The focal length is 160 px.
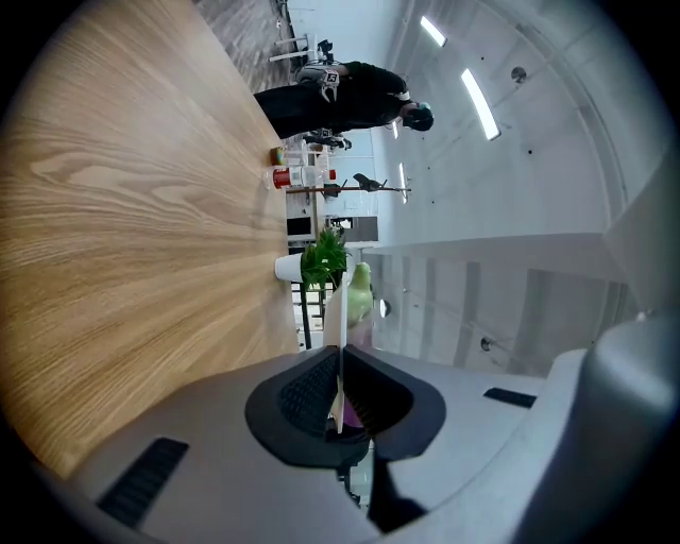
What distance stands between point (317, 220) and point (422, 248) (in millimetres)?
1404

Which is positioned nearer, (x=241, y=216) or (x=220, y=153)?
(x=220, y=153)

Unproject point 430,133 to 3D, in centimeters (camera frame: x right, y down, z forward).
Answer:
(242.8, -364.2, 315.8)

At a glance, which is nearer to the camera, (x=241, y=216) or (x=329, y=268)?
(x=241, y=216)

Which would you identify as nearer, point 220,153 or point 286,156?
point 220,153

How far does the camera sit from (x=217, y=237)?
0.246 meters

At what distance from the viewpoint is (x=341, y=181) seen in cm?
470.9

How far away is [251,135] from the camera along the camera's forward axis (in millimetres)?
317

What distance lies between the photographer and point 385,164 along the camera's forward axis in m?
4.616

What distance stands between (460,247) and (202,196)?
1.673m

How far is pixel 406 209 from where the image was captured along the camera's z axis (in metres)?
5.125

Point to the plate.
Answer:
(335,309)

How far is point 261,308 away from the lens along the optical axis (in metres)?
0.412

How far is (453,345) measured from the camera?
304.2 cm

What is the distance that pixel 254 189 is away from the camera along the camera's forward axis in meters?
0.374

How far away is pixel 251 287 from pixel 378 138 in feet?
20.222

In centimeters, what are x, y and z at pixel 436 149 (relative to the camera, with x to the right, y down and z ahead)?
(245.4, -307.2, 314.8)

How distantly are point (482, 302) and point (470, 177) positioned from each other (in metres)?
2.391
